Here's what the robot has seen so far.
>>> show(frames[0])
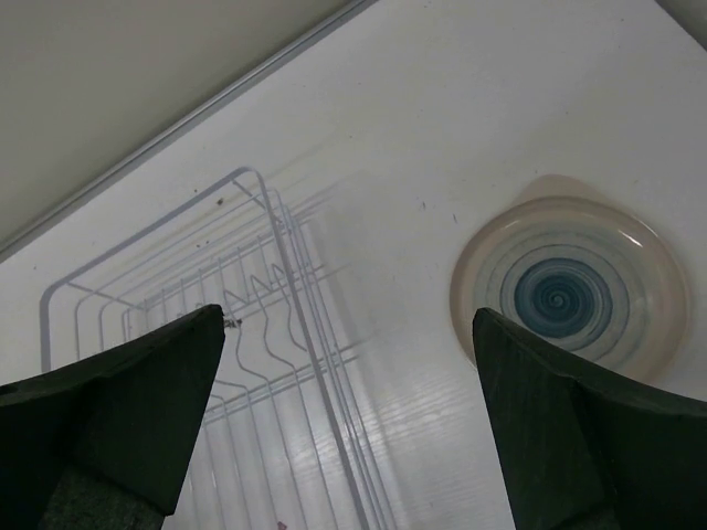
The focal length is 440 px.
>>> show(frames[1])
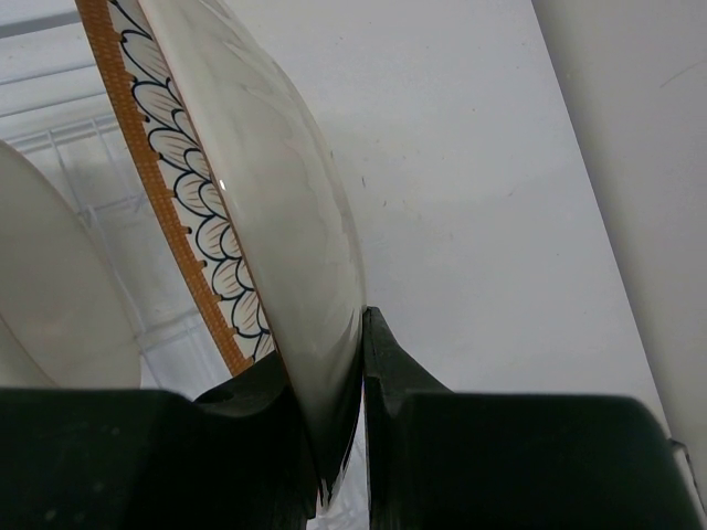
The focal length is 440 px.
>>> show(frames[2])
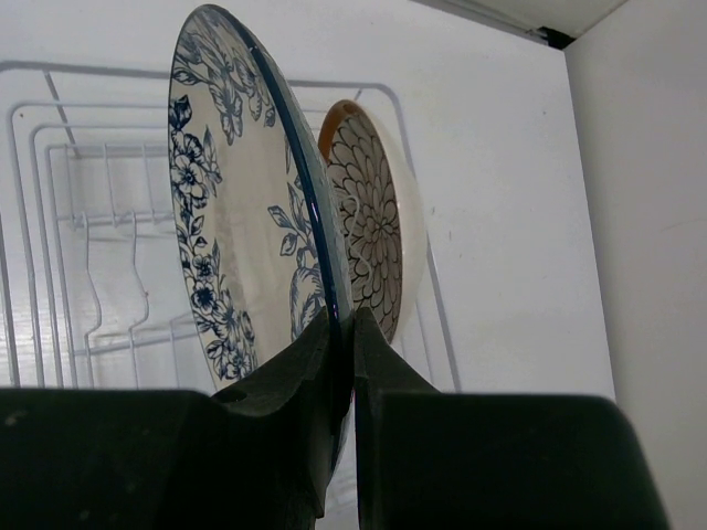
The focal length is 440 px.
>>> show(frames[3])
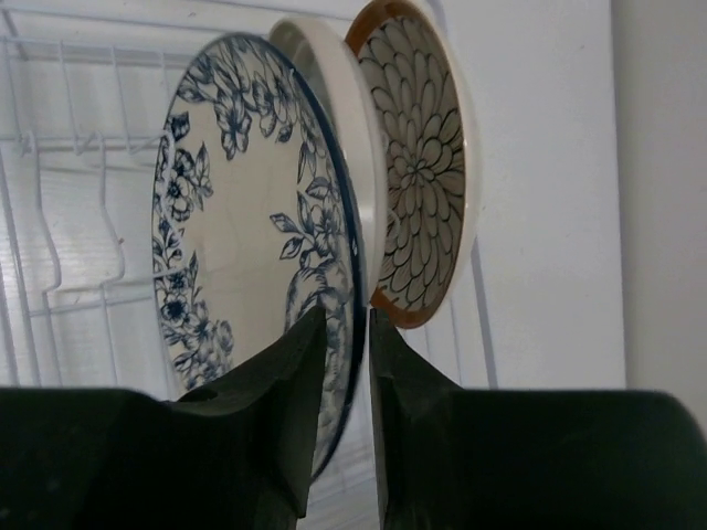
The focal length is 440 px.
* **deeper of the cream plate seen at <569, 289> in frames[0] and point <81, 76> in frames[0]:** point <81, 76> in frames[0]
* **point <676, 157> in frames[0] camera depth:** 376 millimeters
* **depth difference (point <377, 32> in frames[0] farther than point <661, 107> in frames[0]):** 158 millimeters
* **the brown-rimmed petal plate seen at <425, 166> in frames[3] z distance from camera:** 282 millimeters
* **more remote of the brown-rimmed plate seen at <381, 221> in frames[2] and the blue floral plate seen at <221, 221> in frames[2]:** the brown-rimmed plate
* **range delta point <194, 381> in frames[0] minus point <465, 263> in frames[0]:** -298 millimeters
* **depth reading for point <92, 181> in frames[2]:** 380 millimeters
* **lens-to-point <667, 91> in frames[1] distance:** 403 millimeters
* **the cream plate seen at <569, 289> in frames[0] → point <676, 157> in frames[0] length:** 149 millimeters
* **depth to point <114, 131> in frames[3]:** 311 millimeters
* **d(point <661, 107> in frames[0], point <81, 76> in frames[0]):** 668 millimeters
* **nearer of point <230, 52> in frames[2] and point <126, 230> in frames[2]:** point <230, 52> in frames[2]
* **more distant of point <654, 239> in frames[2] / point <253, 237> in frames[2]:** point <654, 239> in frames[2]
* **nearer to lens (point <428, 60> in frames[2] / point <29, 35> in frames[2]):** point <29, 35> in frames[2]
